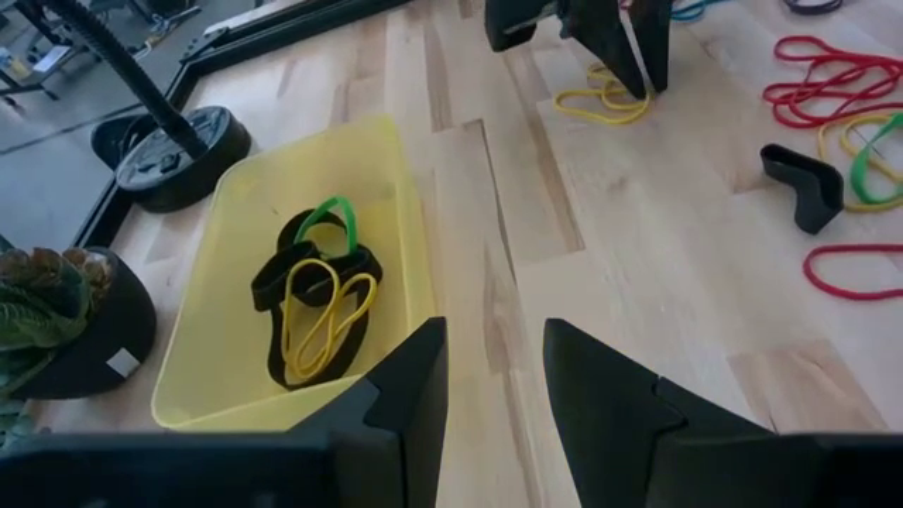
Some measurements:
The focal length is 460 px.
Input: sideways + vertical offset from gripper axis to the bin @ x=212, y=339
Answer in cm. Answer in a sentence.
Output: The sideways and vertical offset from the gripper's axis to the bin @ x=212, y=339 is 14.1 centimetres to the left and 6.9 centimetres down.
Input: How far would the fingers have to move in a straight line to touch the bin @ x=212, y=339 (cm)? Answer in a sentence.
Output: The bin @ x=212, y=339 sits 19.6 centimetres from the gripper's fingertips.
